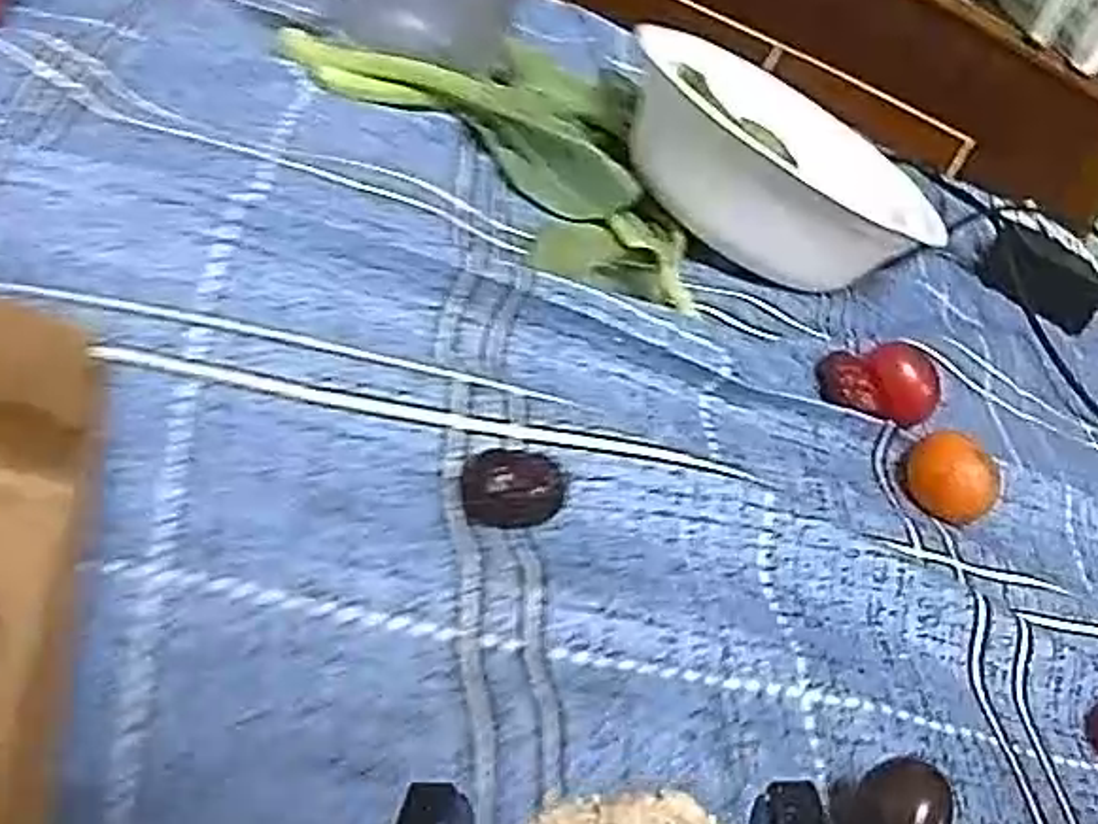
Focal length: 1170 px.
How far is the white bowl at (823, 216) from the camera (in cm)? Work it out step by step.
True span ≈ 11.7 cm
Edges: (643, 95), (893, 262)
Span in pixels = √((893 − 643)² + (262 − 95)²) = 301 px
Distance from the camera = focal length × true span ÷ span in pixels = 1170 × 11.7 ÷ 301 = 45.5 cm
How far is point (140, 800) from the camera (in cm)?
18.8
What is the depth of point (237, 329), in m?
0.293
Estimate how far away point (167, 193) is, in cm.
31.3
